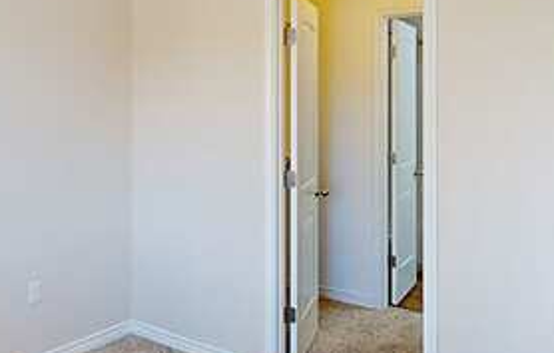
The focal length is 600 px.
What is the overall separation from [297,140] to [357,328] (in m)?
1.41

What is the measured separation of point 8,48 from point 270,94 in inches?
53.0

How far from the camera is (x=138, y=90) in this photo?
3703 mm

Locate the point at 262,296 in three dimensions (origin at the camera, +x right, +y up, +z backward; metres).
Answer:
(-0.07, -0.63, -3.20)

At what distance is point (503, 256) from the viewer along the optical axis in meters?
2.38

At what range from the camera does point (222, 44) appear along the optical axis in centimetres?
328

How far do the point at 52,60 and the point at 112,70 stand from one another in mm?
396

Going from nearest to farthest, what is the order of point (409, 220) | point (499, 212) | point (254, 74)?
point (499, 212), point (254, 74), point (409, 220)

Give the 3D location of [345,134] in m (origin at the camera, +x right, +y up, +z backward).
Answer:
(0.52, 0.31, -4.39)

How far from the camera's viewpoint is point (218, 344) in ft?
11.2

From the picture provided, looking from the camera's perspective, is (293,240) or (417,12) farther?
(417,12)

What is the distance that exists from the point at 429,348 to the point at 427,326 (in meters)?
0.10

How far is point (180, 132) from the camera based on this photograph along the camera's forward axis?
351 cm

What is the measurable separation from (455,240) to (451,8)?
0.97 metres

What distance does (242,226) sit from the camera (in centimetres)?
326

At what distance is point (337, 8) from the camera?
4353 mm

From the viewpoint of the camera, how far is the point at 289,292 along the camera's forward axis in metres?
3.22

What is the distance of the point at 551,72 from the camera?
7.23 feet

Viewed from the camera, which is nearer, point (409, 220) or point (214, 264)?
point (214, 264)

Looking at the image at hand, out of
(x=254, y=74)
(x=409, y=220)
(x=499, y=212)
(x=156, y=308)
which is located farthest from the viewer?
(x=409, y=220)

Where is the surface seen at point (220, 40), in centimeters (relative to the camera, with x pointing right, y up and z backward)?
(-30, 75, -328)

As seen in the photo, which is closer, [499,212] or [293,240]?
[499,212]

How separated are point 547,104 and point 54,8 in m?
2.56
